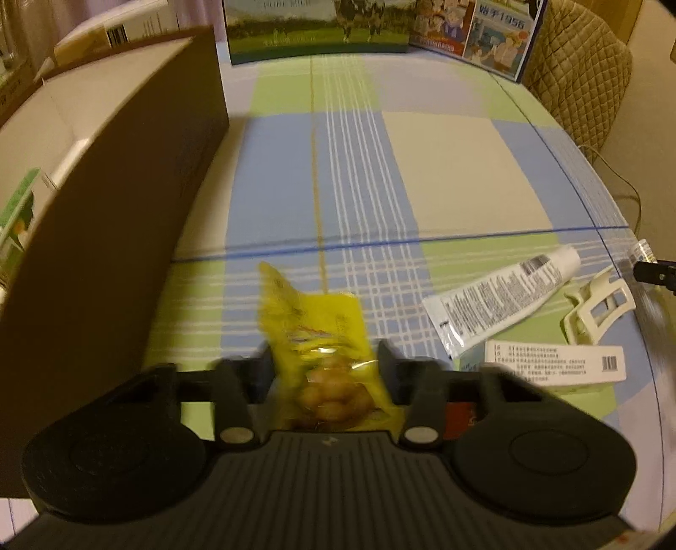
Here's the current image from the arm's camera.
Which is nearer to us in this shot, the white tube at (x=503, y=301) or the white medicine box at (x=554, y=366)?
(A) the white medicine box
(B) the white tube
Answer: A
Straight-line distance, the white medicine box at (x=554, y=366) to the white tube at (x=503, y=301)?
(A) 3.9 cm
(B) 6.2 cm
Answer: B
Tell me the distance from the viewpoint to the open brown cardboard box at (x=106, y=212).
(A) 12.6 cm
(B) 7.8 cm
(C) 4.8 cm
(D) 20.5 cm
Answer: A
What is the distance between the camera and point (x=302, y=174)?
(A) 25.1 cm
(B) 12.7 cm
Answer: A
